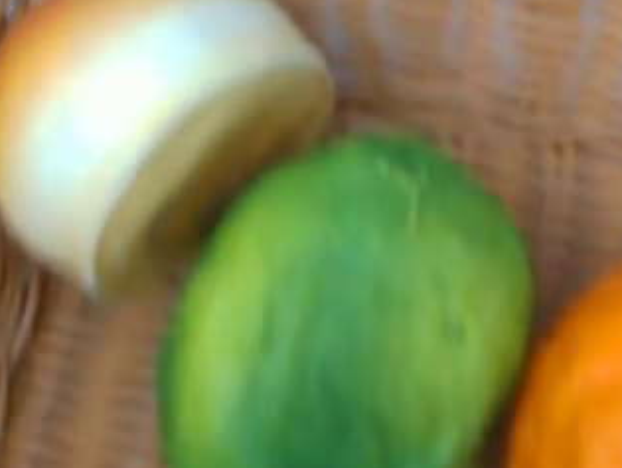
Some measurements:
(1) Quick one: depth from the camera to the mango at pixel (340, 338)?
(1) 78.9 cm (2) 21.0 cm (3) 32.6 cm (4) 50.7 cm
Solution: (2)
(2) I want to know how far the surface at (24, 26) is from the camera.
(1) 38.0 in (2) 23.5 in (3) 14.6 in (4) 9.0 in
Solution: (4)
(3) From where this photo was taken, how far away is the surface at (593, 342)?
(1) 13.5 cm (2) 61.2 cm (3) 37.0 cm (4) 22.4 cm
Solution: (4)
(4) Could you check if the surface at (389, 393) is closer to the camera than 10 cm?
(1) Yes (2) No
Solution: (2)
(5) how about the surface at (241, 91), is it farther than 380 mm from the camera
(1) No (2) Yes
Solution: (1)
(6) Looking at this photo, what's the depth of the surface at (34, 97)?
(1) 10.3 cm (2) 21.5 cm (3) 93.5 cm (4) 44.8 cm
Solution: (2)
